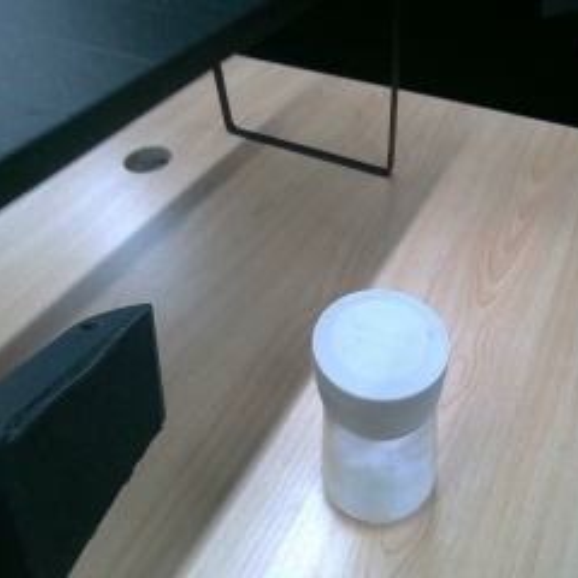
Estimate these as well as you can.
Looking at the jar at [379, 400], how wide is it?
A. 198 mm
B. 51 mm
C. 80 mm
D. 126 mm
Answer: B.
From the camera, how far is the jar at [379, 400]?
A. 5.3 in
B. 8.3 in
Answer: B.
